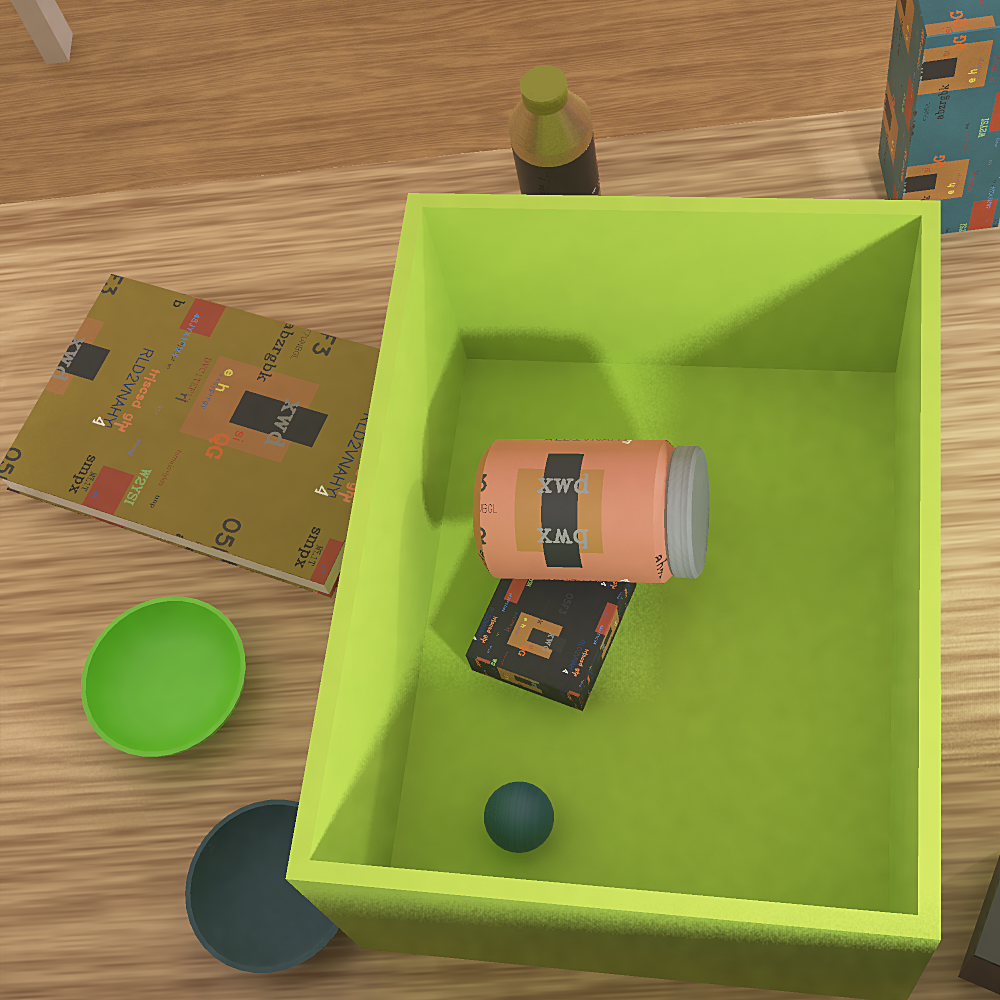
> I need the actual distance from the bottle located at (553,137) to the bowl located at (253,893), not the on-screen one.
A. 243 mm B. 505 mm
B
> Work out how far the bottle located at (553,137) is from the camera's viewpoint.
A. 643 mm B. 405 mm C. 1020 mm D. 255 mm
C
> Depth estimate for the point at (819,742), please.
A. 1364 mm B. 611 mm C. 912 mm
C
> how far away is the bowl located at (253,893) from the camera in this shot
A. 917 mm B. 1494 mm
A
